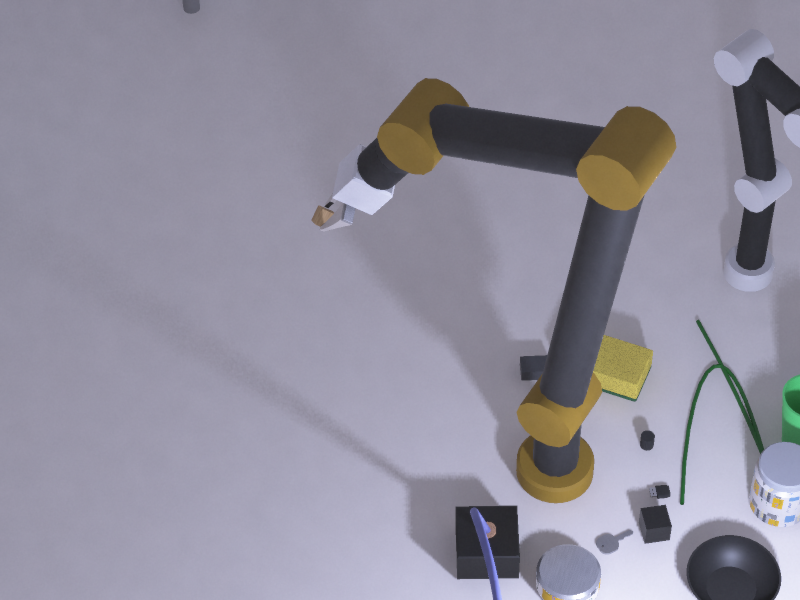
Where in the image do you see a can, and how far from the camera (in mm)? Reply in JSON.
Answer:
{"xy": [568, 574], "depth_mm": 2770}

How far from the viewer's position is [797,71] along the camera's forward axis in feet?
11.15

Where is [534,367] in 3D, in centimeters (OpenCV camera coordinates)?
(19.1, 9.6, 300.6)

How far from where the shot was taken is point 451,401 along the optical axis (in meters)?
3.00

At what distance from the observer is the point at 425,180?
3263 millimetres

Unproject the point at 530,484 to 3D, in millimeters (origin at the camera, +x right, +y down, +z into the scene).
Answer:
(177, 250, 2868)

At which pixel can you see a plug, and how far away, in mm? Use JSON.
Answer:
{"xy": [660, 491], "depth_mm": 2883}

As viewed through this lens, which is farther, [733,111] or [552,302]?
[733,111]

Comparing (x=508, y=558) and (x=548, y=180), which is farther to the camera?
(x=548, y=180)

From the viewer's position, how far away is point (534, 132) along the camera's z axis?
242.6cm

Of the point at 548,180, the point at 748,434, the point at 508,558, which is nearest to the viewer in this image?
the point at 508,558

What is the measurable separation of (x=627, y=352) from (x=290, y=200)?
1.942ft

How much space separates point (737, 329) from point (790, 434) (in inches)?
9.04

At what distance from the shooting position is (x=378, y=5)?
3513 millimetres

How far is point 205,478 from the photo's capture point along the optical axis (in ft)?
9.57

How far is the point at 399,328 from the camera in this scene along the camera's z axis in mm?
3079

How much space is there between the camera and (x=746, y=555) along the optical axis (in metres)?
2.81

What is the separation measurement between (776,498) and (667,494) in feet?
0.52

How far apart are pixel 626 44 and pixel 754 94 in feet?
1.98
